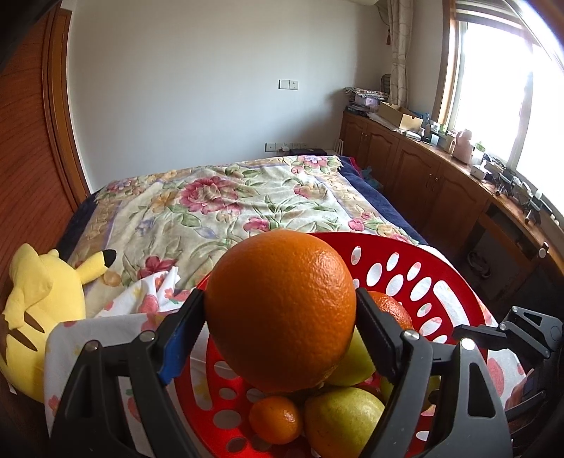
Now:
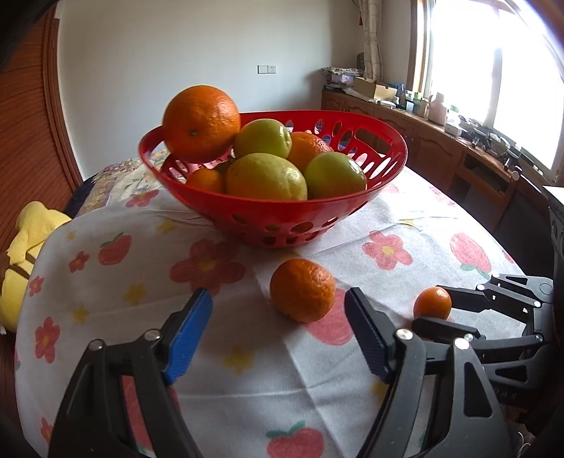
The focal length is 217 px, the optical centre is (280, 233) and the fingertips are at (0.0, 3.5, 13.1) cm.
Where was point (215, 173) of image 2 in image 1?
[293, 408]
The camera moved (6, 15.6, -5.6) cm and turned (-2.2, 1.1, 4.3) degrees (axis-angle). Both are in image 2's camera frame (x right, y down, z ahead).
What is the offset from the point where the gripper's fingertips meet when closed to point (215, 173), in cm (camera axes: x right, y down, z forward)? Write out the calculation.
In image 1: (293, 408)
Lens distortion: too large to triangulate
Depth by eye ~ 16.0 cm
Right of the camera ~ -5.0 cm
Down from the camera ~ -4.7 cm
From the fingertips = (right, down, depth) - fingertips = (-5.0, -4.7, 16.0) - (0.0, 3.5, 13.1) = (-5.0, -8.2, 2.9) cm
Would closing now pinch that exact spot? no
